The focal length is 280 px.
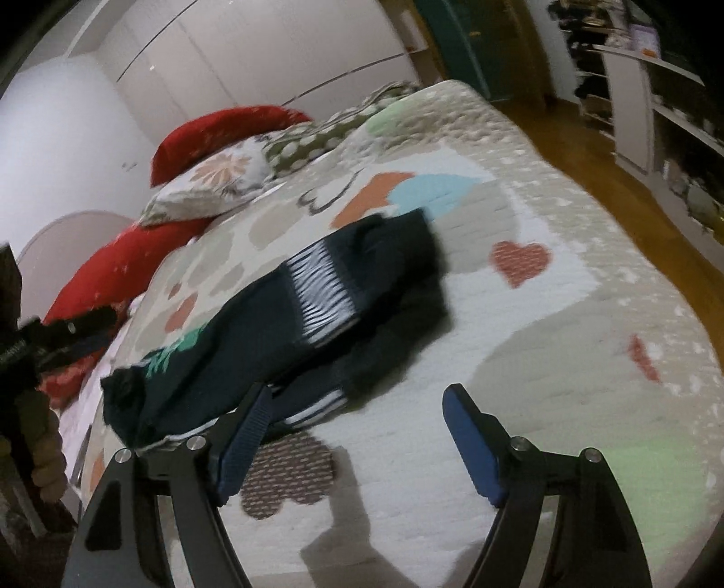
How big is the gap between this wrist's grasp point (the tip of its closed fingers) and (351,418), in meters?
0.04

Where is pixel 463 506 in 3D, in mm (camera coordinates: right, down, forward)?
(49, 90, 97)

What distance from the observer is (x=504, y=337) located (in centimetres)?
14.2

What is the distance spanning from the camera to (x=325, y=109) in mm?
1618

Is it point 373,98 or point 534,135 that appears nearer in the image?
point 373,98

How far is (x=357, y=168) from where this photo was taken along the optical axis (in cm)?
39.5

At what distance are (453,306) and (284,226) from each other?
29.8 centimetres

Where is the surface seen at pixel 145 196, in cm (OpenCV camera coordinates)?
(-165.8, -90.2, 158.1)

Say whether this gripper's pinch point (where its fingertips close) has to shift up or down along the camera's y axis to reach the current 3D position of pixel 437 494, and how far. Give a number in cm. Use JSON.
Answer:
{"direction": "down", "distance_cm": 5.0}

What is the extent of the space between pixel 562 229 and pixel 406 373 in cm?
16.2

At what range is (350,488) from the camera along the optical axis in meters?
0.13

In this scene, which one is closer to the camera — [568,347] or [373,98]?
[568,347]

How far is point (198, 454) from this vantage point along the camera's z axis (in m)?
0.06

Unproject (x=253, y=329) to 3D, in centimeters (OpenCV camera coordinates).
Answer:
(-8.5, 1.5, 21.7)

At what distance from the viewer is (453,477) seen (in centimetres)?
10.9

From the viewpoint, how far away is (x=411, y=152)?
34.9 centimetres

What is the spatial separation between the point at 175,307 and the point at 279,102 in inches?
74.97

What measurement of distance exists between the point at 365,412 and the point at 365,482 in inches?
1.66

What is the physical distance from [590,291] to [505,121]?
270mm

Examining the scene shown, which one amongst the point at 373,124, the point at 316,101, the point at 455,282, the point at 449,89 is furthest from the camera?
the point at 316,101

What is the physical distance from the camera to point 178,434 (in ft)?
0.65

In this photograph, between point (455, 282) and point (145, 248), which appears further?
point (145, 248)

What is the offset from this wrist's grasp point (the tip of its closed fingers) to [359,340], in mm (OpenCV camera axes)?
(0, -18, 37)

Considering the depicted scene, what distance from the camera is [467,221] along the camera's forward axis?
20.8 centimetres

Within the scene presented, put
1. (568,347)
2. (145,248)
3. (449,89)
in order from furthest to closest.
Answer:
(145,248), (449,89), (568,347)

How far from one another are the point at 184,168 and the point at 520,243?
2.934 feet

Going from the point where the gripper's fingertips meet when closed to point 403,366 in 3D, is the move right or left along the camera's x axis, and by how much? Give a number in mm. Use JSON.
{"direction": "right", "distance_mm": 27}
